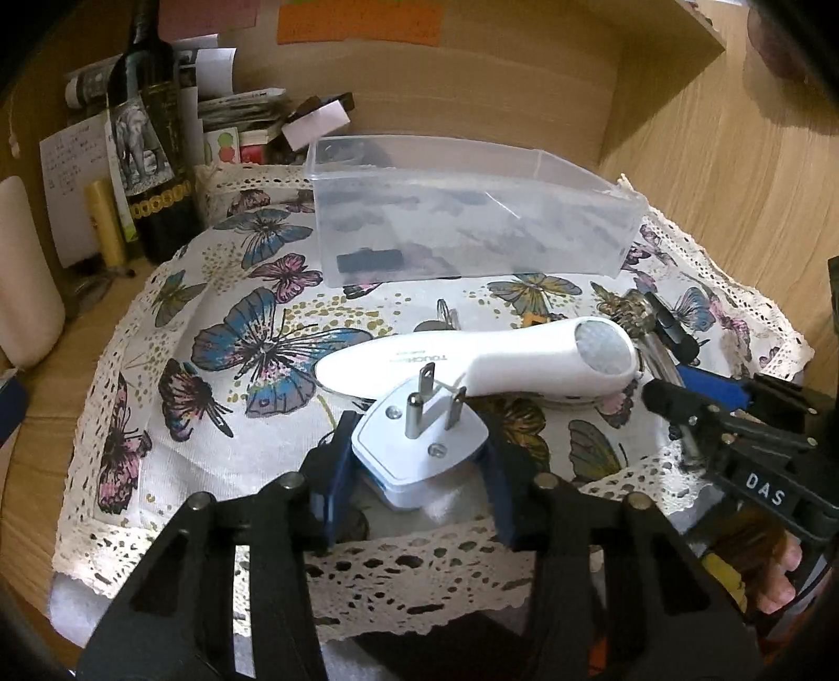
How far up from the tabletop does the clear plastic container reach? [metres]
I'd say 0.072 metres.
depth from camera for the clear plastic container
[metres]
0.165 metres from the camera.
